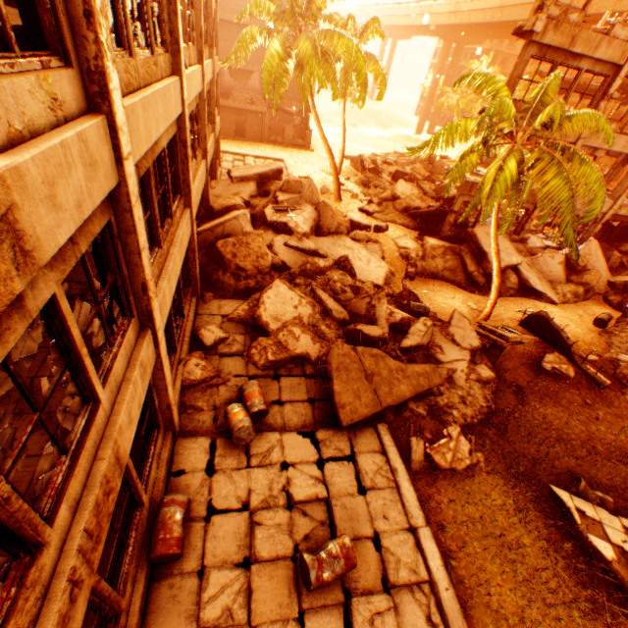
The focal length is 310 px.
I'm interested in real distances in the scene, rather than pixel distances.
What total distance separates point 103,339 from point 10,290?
3.29 metres

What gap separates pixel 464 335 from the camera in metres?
11.7

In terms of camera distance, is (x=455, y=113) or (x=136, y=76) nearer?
(x=136, y=76)

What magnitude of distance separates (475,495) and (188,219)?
403 inches

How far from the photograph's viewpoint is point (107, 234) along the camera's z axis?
3807 millimetres

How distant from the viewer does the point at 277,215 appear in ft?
45.0

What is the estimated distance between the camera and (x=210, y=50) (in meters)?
14.3

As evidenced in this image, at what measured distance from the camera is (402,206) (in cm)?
2100

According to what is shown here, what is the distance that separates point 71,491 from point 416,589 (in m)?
6.15

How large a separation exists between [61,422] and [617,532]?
1191 centimetres

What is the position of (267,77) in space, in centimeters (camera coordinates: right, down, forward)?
(-248, -1262, 1672)

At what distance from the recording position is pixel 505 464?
9.27 metres

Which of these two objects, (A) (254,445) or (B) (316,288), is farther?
(B) (316,288)

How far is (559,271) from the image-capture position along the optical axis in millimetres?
17078

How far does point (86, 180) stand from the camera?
2.89 metres

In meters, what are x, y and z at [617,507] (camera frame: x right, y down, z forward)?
(8.40, 5.36, 8.69)

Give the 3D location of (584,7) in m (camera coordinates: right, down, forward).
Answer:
(10.34, -11.73, 12.02)

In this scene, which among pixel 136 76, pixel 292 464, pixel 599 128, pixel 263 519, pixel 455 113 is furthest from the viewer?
pixel 455 113

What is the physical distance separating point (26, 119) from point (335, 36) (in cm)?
2016

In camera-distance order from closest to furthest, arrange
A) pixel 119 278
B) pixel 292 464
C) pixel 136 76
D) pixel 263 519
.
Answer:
pixel 119 278, pixel 136 76, pixel 263 519, pixel 292 464

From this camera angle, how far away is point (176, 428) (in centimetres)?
707

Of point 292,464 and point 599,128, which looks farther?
point 599,128

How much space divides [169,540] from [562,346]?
14.5 metres
